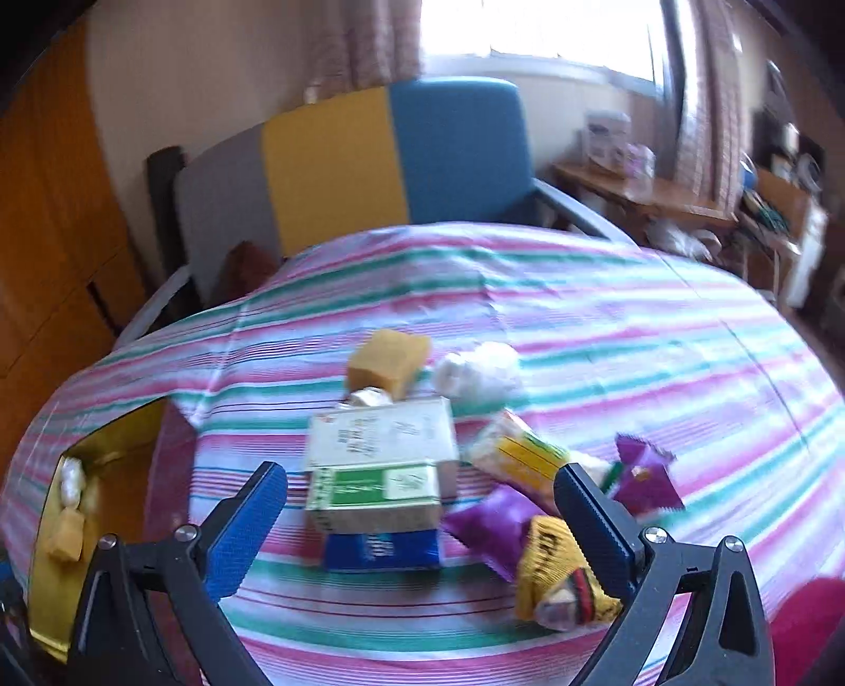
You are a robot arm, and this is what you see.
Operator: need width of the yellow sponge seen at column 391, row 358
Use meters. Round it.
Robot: Approx. 0.06 m.
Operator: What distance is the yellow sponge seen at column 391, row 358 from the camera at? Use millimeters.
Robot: Approx. 280 mm.
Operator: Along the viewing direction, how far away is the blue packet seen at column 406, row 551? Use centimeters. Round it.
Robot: Approx. 17 cm.
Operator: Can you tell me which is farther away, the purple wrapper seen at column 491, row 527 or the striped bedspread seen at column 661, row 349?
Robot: The striped bedspread.
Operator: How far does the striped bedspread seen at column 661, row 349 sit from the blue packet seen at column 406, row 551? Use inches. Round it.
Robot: Approx. 13 in.
